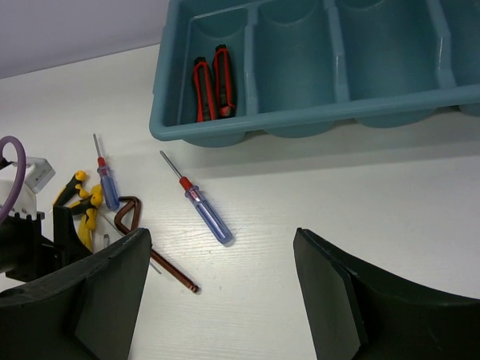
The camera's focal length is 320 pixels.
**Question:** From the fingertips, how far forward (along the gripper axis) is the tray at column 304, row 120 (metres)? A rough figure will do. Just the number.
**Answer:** 0.22

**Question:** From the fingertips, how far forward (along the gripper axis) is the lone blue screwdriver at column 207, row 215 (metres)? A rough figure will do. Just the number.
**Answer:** 0.18

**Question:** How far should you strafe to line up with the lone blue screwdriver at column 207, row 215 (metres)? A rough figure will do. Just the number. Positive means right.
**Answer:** -0.02

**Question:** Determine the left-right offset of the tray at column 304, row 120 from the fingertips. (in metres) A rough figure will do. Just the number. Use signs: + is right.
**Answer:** +0.10

